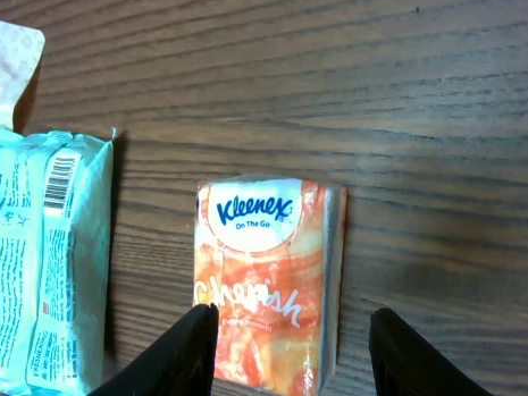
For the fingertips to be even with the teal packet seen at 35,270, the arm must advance 6 cm.
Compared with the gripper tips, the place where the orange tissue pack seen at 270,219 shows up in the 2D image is higher.
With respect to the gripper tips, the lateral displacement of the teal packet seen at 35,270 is 12 cm left.
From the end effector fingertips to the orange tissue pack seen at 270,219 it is 3 cm.
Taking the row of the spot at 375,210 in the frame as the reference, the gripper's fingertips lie below it.
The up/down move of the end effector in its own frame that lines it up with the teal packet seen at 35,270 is 3 cm down.
